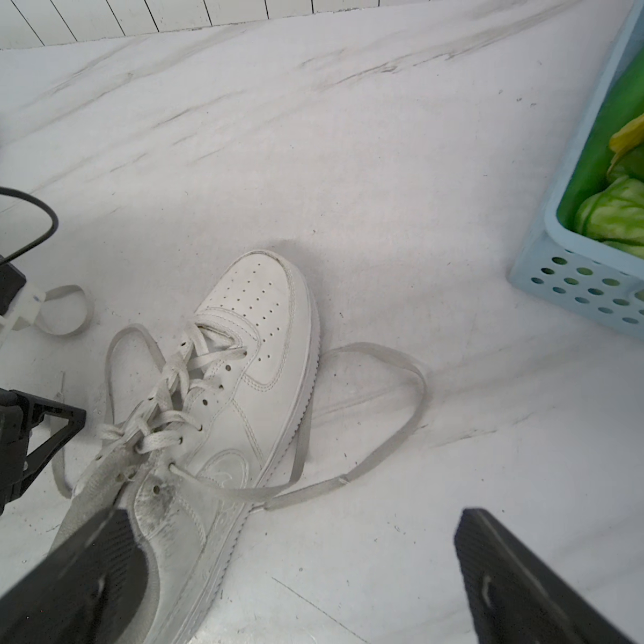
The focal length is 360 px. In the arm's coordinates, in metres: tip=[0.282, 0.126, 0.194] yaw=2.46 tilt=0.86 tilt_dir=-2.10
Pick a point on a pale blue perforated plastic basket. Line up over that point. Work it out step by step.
Pale blue perforated plastic basket: pixel (573, 271)
Going straight down, the gripper lands at: (336, 497)
Offset right in the image ≈ 0.159 m
Offset up in the image ≈ 0.128 m
Image right, in the arm's axes = (cos(yaw), sin(yaw)) = (cos(2.46), sin(2.46)) = (-0.777, 0.630)
Image up, in the arm's axes = (-sin(yaw), cos(yaw)) = (-0.630, -0.777)
Move = offset right * image right + offset up * image up = 0.159 * (-0.777, 0.630) + 0.128 * (-0.630, -0.777) = (-0.204, 0.001) m
Goal = tip + move = (0.282, 0.126) + (-0.204, 0.001) = (0.078, 0.127) m
Length of the move = sqrt((-0.204)^2 + 0.001^2) = 0.204 m
Already lined up (within 0.02 m)? 0.204 >= 0.02, so no
